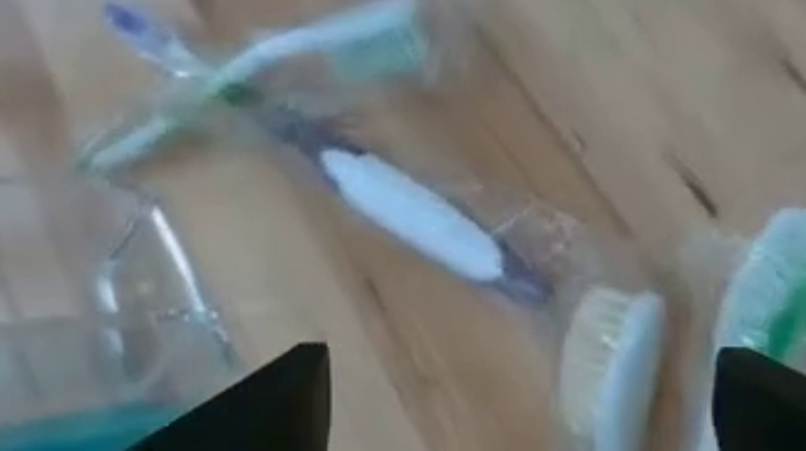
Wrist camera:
The gripper should point straight at the pale thin toothbrushes located at (x=613, y=439). How far must it move in each in-plane direction?
a: left: 2.3 cm, down: 3.7 cm
b: left: 2.3 cm, up: 3.7 cm
c: right: 2.3 cm, up: 3.7 cm
d: right: 2.3 cm, down: 3.7 cm
Answer: d
What forward distance along the gripper's axis separates the fingertips from the pale thin toothbrushes located at (x=613, y=439)?
a: 4.1 cm
b: 2.3 cm
Answer: a
